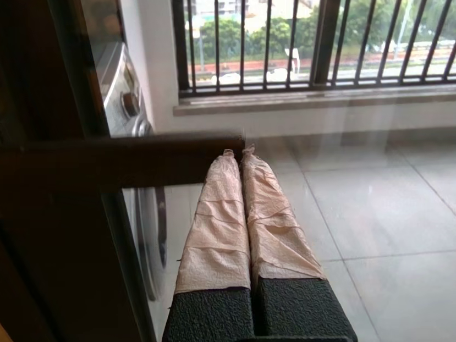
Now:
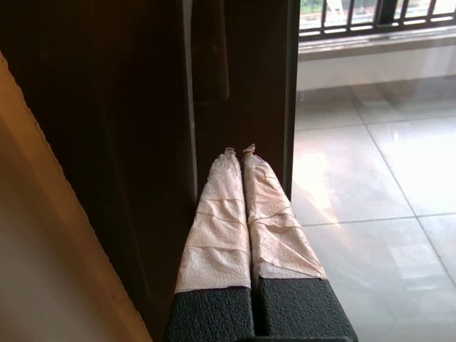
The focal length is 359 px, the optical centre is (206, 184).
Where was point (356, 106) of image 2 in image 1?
[296, 155]
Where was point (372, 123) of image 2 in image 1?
[309, 171]
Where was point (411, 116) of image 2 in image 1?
[343, 165]
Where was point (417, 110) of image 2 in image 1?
[349, 160]
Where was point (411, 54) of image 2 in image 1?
[341, 111]
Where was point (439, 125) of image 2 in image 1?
[367, 174]
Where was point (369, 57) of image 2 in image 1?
[305, 112]
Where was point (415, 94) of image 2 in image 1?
[347, 146]
